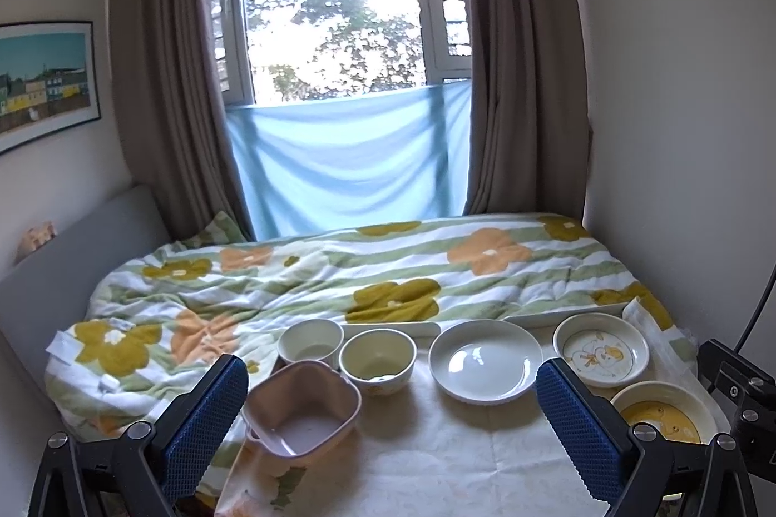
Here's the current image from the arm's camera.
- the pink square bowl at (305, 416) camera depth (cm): 45.2
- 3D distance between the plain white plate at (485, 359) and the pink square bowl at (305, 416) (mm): 293
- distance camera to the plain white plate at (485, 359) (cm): 52.1
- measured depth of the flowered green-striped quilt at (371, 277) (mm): 1119
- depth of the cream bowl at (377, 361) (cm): 51.4
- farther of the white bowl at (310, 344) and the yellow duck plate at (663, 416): white bowl
